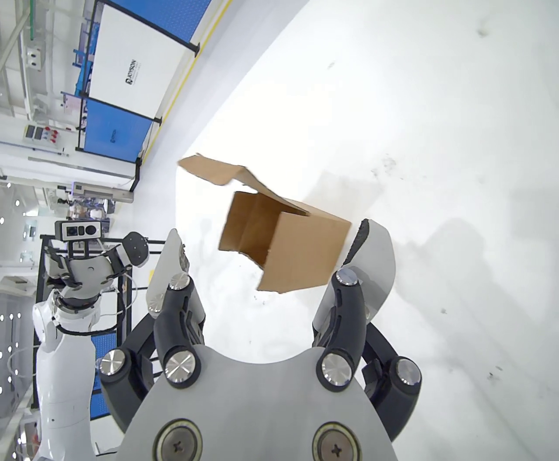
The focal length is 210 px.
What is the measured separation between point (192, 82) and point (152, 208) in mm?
1712

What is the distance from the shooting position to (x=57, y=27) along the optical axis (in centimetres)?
242.8

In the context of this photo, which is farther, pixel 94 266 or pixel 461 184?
pixel 94 266

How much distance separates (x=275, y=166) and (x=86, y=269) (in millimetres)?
329

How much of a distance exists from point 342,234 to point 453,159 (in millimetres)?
119

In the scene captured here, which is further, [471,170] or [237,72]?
[237,72]

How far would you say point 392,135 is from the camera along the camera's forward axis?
20.3cm

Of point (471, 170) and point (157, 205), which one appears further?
point (157, 205)

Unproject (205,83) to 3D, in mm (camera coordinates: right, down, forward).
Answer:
(-590, -1429, 2069)

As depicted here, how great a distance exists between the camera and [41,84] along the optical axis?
299.6 centimetres

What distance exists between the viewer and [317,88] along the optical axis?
0.925 feet

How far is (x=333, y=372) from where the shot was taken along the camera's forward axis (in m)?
0.054

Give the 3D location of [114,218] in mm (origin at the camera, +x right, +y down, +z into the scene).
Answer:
(-3190, -156, 4485)

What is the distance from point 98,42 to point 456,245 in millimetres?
3269

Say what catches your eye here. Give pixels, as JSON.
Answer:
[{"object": "carton", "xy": [301, 254]}]

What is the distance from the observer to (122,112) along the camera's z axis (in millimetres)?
2807

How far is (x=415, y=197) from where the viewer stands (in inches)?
7.25

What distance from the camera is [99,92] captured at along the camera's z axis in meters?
2.501
